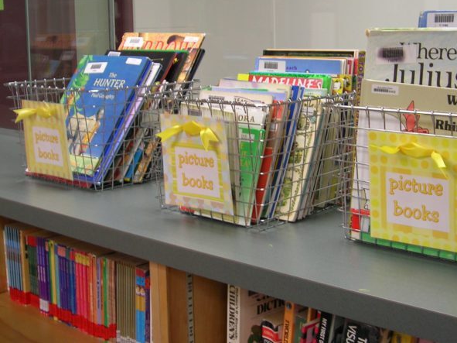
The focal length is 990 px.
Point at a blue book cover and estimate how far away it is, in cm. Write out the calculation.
Position in the image: (100, 110)
Endpoints: (81, 180), (115, 57)
Span in pixels = sqrt((115 - 81)^2 + (180 - 57)^2) = 128 px
True span ≈ 25.6 cm
Depth = focal length * true span / span in pixels = 990 * 25.6 / 128 = 198.0 cm
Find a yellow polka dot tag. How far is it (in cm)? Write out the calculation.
Position in the image: (420, 190)
Endpoints: (395, 132), (449, 250)
Span in pixels = sqrt((449 - 395)^2 + (250 - 132)^2) = 130 px
True span ≈ 18.8 cm
Depth = focal length * true span / span in pixels = 990 * 18.8 / 130 = 143.2 cm
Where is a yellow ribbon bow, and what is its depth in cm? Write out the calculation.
Position in the image: (415, 152)
Endpoints: (370, 145), (444, 160)
Span in pixels = sqrt((444 - 370)^2 + (160 - 145)^2) = 76 px
True span ≈ 10.8 cm
Depth = focal length * true span / span in pixels = 990 * 10.8 / 76 = 140.7 cm
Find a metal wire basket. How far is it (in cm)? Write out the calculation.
Position in the image: (266, 156)
Endpoints: (147, 120), (339, 168)
Span in pixels = sqrt((339 - 147)^2 + (168 - 120)^2) = 198 px
True span ≈ 33.8 cm
Depth = focal length * true span / span in pixels = 990 * 33.8 / 198 = 169.0 cm
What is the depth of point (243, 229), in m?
1.672
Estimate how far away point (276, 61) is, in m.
1.874
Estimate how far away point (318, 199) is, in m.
1.764
